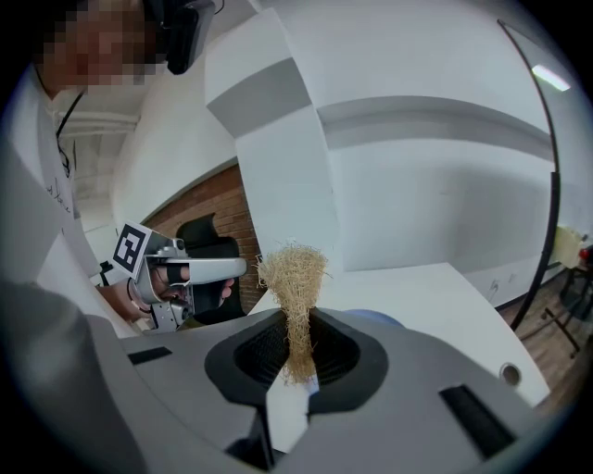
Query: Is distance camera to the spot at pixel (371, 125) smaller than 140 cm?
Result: yes
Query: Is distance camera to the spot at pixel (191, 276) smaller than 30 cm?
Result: yes
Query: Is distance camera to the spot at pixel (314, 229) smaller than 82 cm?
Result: yes
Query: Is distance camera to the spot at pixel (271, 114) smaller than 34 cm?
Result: no
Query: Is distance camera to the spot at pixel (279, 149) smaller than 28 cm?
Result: no
